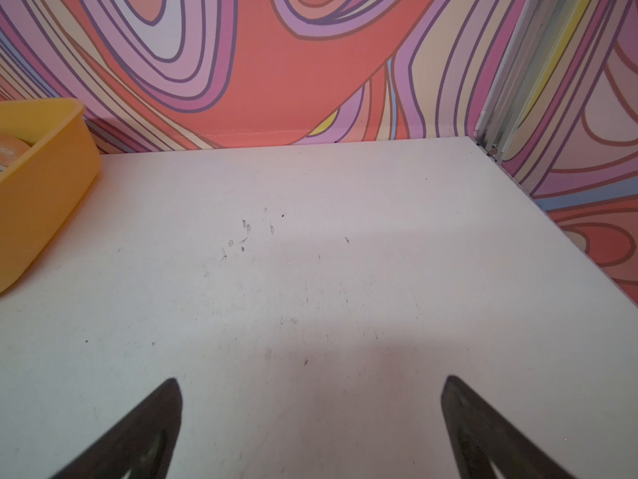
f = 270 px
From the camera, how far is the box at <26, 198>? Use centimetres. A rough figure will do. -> 22 centimetres
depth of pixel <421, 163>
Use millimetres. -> 338 millimetres
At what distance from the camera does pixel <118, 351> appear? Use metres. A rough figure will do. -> 0.18 metres
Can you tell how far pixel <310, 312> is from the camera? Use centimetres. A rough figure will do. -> 20 centimetres
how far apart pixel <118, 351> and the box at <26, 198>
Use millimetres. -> 154 millimetres
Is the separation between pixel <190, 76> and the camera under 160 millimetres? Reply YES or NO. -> NO
